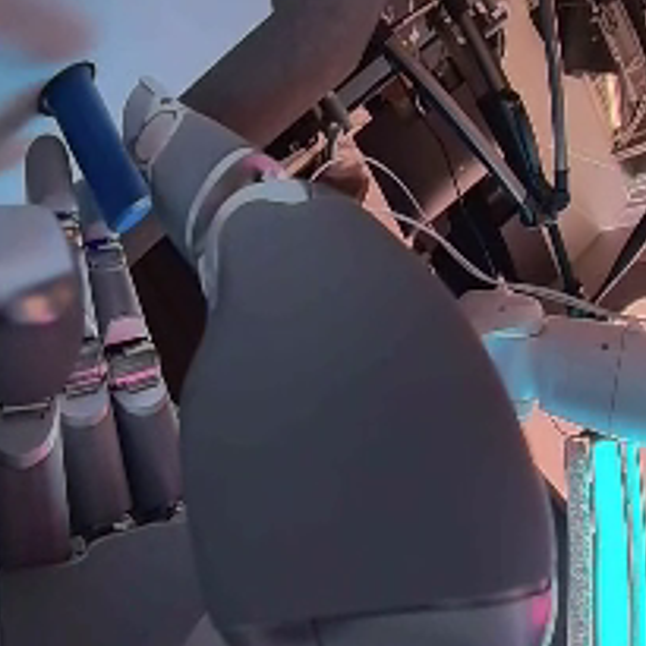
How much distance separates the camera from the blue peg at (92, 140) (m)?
0.101
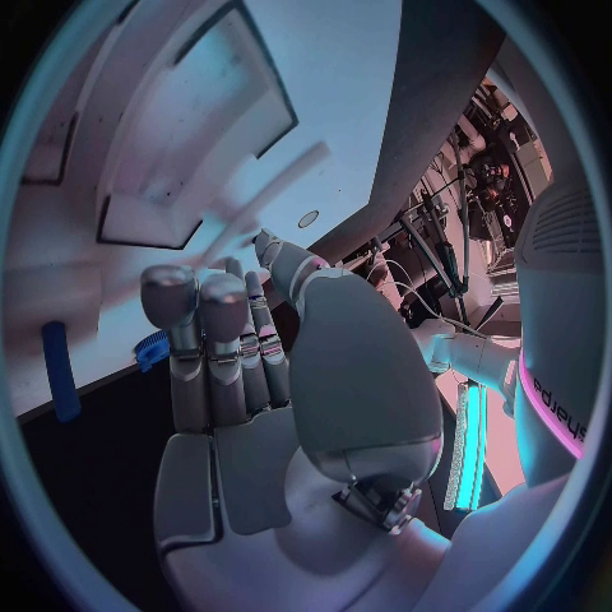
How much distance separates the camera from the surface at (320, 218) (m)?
0.180
